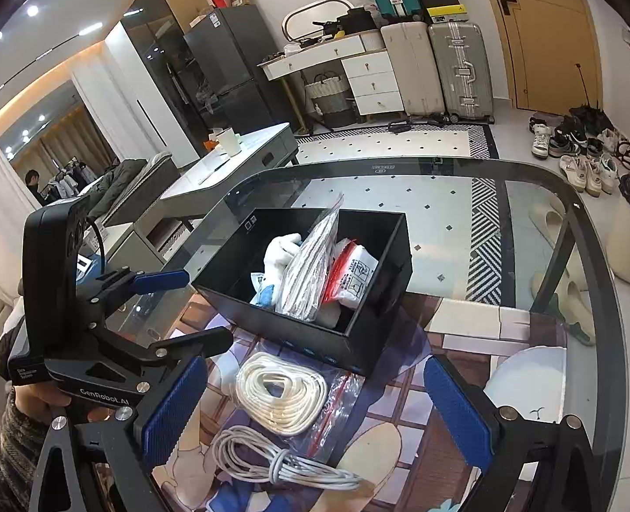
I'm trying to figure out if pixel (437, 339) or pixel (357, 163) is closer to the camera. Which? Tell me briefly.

Pixel (437, 339) is closer.

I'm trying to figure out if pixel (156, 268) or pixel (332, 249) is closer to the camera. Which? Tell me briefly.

Pixel (332, 249) is closer.

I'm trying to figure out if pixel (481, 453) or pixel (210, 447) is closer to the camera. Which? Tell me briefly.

Pixel (481, 453) is closer.

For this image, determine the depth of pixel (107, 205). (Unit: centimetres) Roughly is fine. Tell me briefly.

Pixel (107, 205) sits about 140 cm away.

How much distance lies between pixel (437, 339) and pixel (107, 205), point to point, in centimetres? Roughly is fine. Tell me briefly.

Roughly 197 cm in a straight line.

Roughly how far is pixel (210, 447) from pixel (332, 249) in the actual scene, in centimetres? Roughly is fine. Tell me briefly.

About 22 cm, straight-line.

